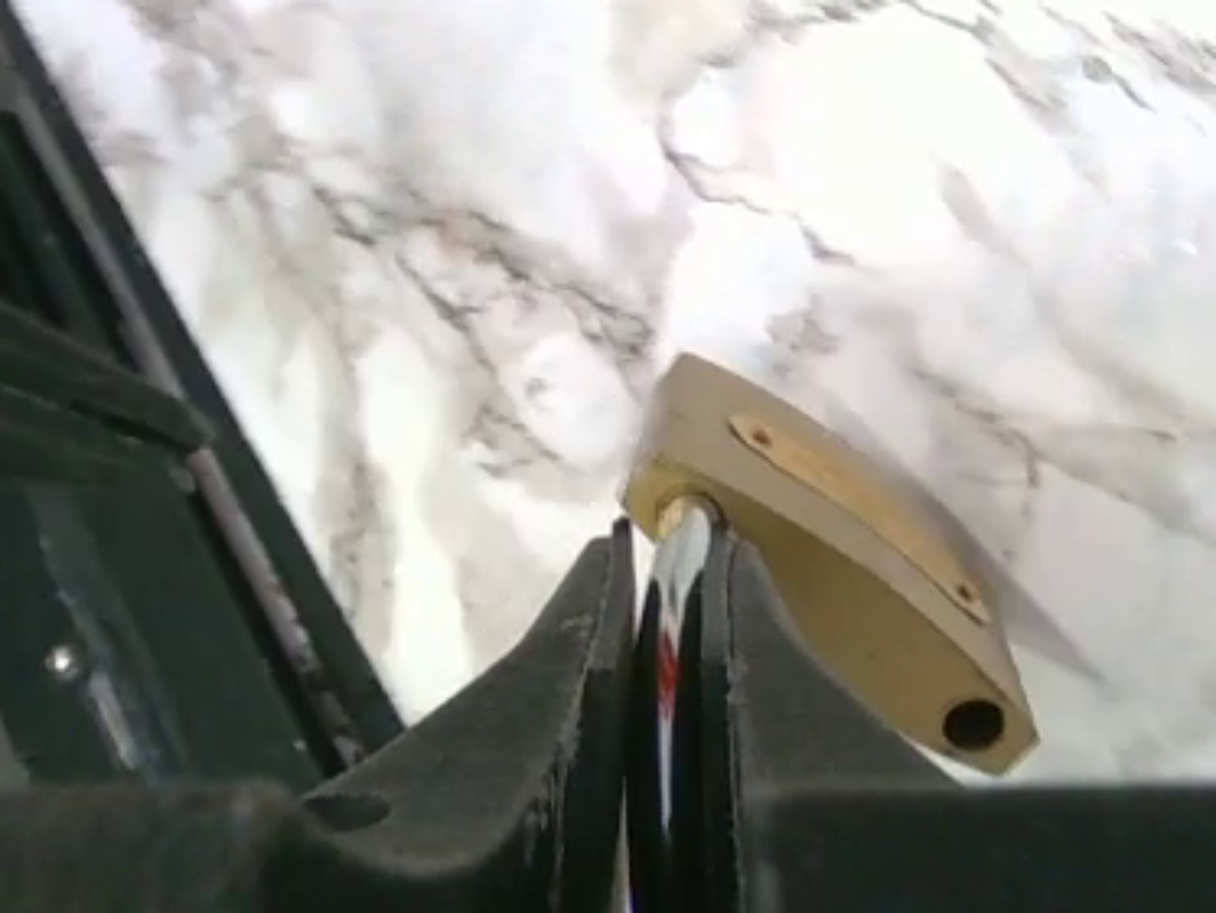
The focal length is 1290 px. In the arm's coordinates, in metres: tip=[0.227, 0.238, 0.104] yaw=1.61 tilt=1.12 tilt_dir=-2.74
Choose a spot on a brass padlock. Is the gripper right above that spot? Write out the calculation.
Brass padlock: pixel (898, 617)
Going straight down, the gripper lands at: (812, 572)
Gap right in the image ≈ 0.009 m
Gap up in the image ≈ -0.006 m
Image right, in the arm's axes = (cos(yaw), sin(yaw)) = (cos(1.61), sin(1.61)) = (-0.039, 0.999)
Image up, in the arm's axes = (-sin(yaw), cos(yaw)) = (-0.999, -0.039)
Move = gap right * image right + gap up * image up = 0.009 * (-0.039, 0.999) + (-0.006) * (-0.999, -0.039) = (0.006, 0.009) m
New position = tip + move = (0.227, 0.238) + (0.006, 0.009) = (0.233, 0.247) m
Length of the move = sqrt(0.006^2 + 0.009^2) = 0.011 m
Lined up (within 0.02 m)? 0.011 < 0.02, so yes
